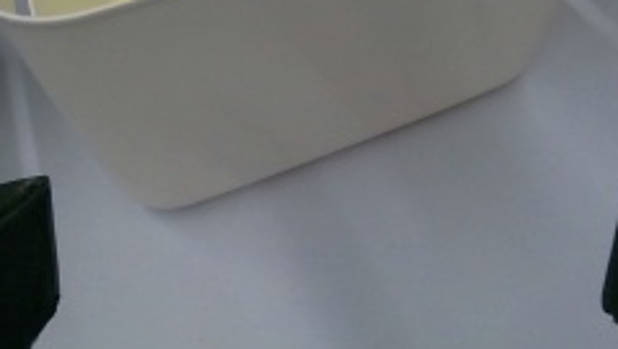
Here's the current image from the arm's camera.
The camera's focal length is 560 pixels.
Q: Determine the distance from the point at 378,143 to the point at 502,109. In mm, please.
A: 74 millimeters
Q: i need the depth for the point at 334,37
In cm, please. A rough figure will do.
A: 22 centimeters
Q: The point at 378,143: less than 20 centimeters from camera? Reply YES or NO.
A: NO
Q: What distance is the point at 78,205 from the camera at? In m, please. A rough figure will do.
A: 0.30 meters
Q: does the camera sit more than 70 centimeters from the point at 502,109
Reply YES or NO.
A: NO
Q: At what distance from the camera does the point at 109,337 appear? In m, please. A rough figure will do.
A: 0.26 meters
